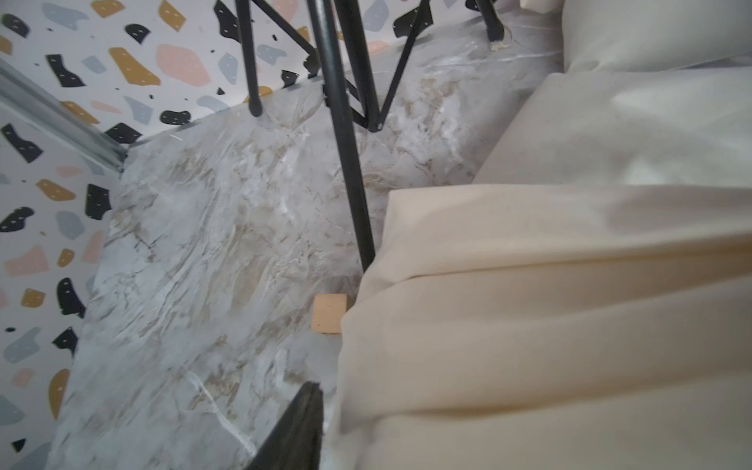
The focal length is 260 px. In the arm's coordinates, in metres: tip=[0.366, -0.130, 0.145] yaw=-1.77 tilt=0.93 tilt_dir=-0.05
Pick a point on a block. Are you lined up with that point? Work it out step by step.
Block: pixel (330, 304)
Where the gripper would land if lowered vertically: (405, 385)
Error right in the image: about -0.060 m
Error up in the image: about 0.059 m
Image right, in the arm's axes = (cos(yaw), sin(yaw)) = (cos(-1.77), sin(-1.77)) = (-0.198, -0.980)
Image up, in the arm's axes = (-sin(yaw), cos(yaw)) = (0.980, -0.198)
Move = error right * image right + error up * image up = -0.060 * (-0.198, -0.980) + 0.059 * (0.980, -0.198) = (0.070, 0.047) m
Target = tip + move = (0.366, -0.130) + (0.070, 0.047) = (0.436, -0.083) m
Distance to move = sqrt(0.070^2 + 0.047^2) = 0.084 m
Lined up (within 0.02 m)? 0.084 >= 0.02, so no
